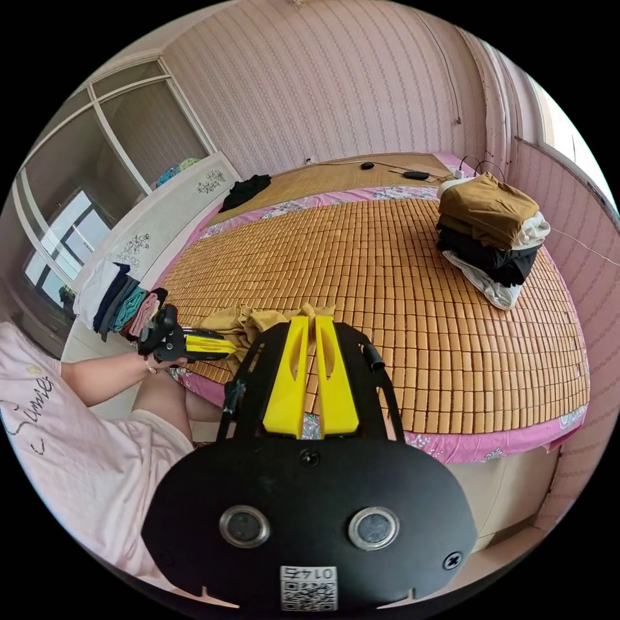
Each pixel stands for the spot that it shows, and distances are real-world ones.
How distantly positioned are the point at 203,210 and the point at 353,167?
1271 mm

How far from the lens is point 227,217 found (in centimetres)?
112.7

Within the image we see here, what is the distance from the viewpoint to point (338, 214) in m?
0.66

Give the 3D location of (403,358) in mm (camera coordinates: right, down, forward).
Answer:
(176, 80, 315)

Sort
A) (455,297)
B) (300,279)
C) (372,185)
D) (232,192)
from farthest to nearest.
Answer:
(232,192) → (372,185) → (300,279) → (455,297)

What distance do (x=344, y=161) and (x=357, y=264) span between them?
51.04 inches

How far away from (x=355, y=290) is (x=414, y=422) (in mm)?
314

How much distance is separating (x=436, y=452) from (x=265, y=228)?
0.97 m

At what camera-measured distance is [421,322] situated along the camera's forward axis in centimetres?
33.8

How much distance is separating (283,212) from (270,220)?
0.278ft

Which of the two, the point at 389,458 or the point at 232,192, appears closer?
the point at 389,458

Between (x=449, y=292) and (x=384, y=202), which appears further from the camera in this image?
(x=384, y=202)

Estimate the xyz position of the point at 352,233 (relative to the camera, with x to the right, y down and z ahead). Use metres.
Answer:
(0.139, -0.278, 0.561)

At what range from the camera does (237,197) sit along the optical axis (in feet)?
4.13

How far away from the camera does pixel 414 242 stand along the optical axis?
0.46 meters

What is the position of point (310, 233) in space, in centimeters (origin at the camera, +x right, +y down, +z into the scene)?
(-0.4, -31.0, 63.6)

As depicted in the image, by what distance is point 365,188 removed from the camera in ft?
2.43

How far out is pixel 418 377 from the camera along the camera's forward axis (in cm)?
28.8

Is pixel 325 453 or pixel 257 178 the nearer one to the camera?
pixel 325 453

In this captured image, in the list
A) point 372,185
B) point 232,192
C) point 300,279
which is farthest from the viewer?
point 232,192

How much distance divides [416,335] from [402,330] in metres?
0.03

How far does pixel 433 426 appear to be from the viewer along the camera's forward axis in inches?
9.15

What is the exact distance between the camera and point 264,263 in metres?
0.62
